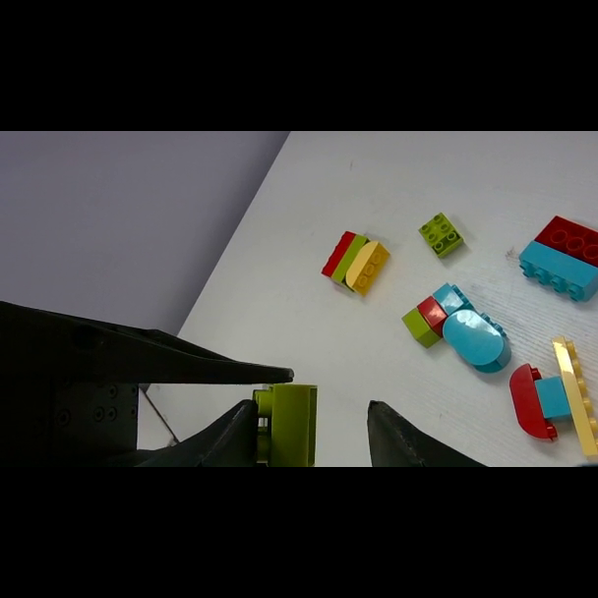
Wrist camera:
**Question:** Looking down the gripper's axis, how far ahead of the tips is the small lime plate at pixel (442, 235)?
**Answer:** 294 millimetres

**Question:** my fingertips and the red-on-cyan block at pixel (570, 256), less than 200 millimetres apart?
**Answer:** No

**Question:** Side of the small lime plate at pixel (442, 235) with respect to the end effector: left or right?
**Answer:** Right

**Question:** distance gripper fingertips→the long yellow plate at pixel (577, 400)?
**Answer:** 251 millimetres

